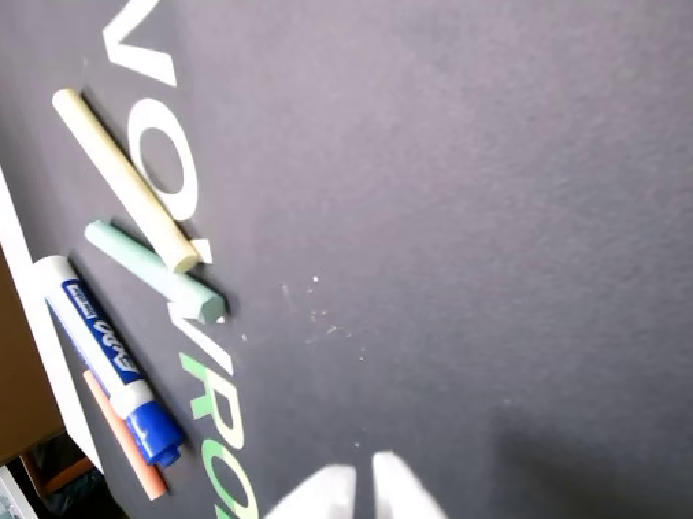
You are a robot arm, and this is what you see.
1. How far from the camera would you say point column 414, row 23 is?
7.9 cm
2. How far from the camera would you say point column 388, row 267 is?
10.1 cm
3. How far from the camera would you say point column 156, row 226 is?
15.5 cm
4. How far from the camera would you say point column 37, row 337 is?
37.6 cm
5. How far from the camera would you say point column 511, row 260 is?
8.1 cm
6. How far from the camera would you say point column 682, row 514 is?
7.6 cm
